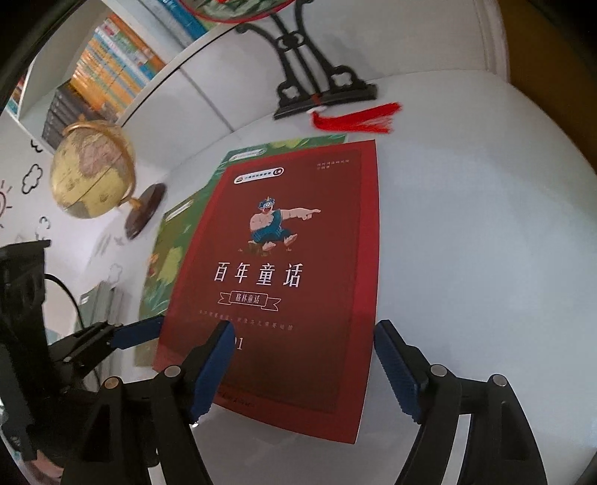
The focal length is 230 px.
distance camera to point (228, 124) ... 35.4 centimetres.
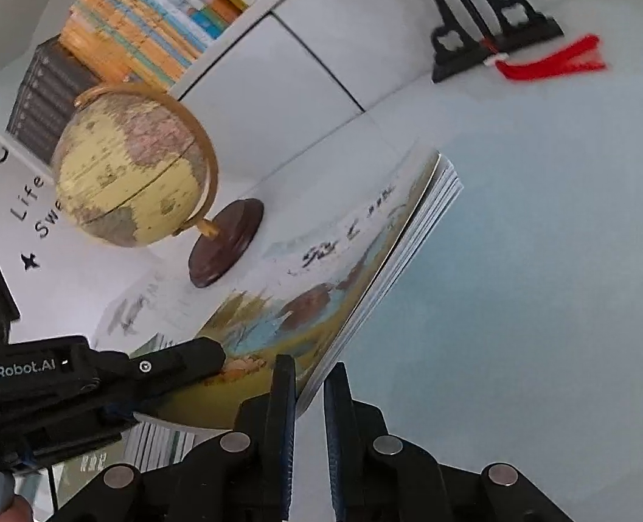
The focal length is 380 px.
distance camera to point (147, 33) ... 41.3 centimetres.
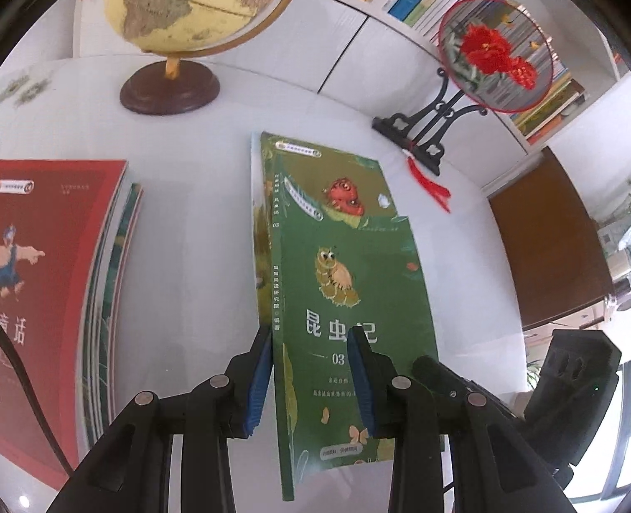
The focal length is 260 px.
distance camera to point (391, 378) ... 7.9 centimetres.
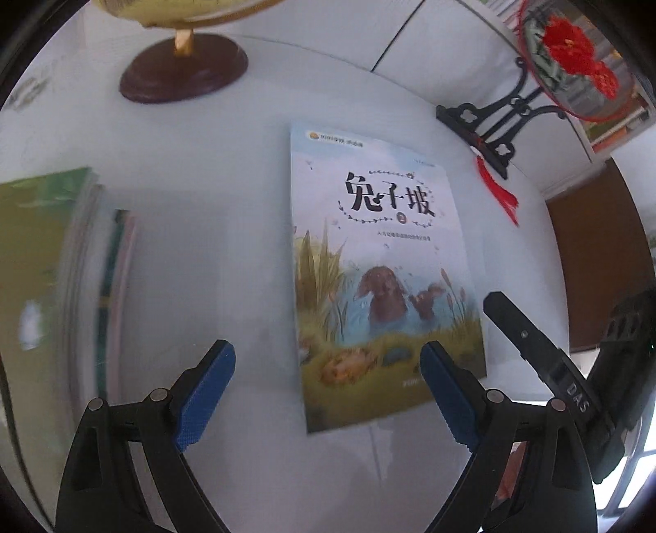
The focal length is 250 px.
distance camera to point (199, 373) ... 7.9 centimetres.
